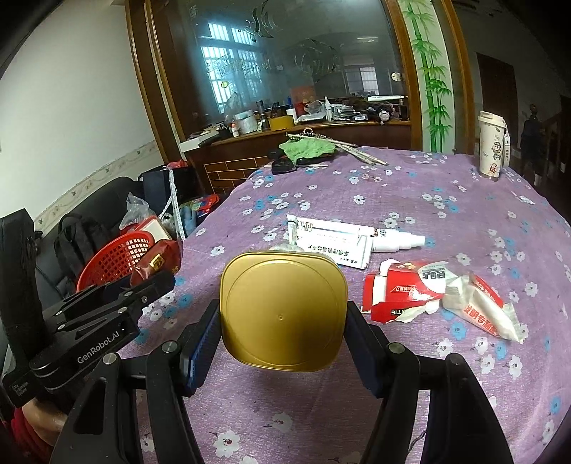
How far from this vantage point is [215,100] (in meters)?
1.062

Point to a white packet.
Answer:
[482,311]

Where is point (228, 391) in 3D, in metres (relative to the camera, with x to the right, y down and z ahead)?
(-0.049, 0.134, 0.168)

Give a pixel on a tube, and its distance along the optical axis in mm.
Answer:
(392, 240), 251 mm

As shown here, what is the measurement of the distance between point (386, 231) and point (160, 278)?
0.257 meters

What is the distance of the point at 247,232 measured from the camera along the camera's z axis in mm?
380

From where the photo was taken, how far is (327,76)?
754 millimetres

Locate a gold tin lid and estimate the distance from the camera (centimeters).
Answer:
(284, 311), 10.0 centimeters

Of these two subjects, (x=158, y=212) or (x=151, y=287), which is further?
(x=158, y=212)

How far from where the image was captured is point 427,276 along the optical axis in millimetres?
172

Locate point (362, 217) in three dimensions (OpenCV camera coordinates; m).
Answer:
(0.135, -0.049, 0.346)

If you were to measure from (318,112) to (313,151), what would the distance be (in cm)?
37.0

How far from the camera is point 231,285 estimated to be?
0.343 ft

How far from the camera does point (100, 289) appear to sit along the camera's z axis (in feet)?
0.485

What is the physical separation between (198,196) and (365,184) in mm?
1085

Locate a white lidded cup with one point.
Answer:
(493, 146)

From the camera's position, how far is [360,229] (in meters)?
0.247

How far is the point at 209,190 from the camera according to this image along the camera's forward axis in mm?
1292

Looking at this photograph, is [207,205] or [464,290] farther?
[207,205]

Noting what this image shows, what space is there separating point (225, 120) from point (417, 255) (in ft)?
4.102

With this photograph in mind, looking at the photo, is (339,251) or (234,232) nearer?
(339,251)
